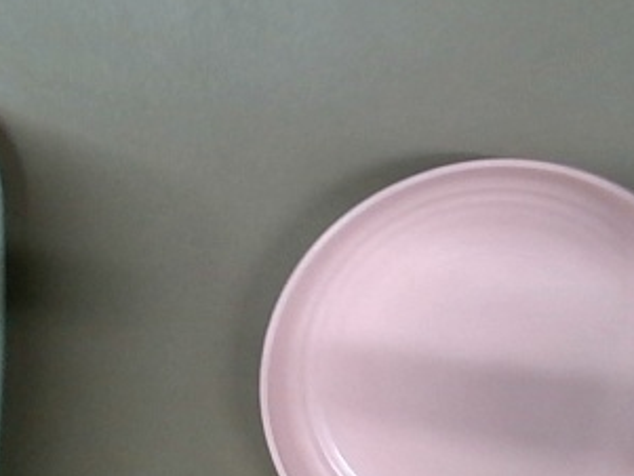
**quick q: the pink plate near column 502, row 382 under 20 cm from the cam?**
No

